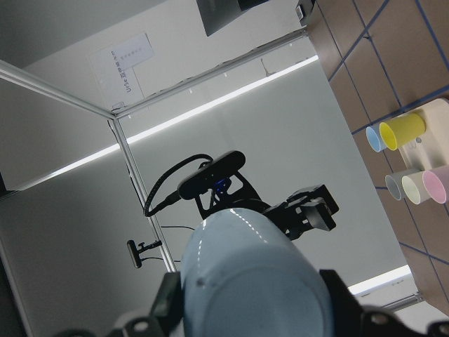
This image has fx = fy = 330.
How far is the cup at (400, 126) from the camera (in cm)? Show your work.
Physical size: about 6.6 cm
Opposite edges: (396, 117), (408, 141)
Size in the image = sqrt((408 - 396)^2 + (141 - 117)^2) = 27 px
Depth = focal length * physical size / size in the image = 330 * 6.6 / 27 = 80.7 cm
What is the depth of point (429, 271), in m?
1.141
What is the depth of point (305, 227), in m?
0.301
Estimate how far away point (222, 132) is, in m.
2.515
